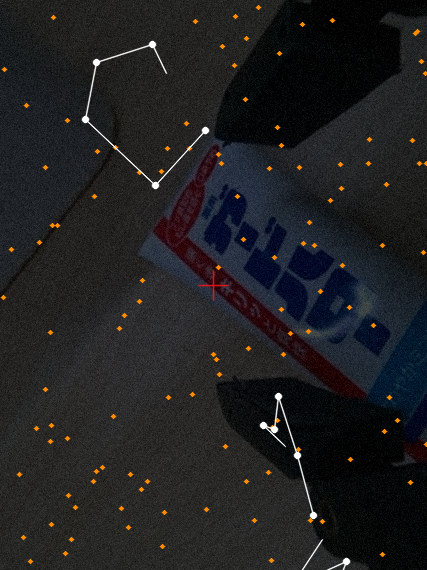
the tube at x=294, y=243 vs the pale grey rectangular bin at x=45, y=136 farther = pale grey rectangular bin
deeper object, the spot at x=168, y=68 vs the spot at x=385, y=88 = spot at x=168, y=68
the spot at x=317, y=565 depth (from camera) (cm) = 13.0
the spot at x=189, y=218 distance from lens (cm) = 13.6
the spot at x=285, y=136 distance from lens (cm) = 9.5
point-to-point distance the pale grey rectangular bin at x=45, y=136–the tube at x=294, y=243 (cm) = 10.0
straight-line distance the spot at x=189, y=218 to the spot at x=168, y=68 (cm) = 7.9
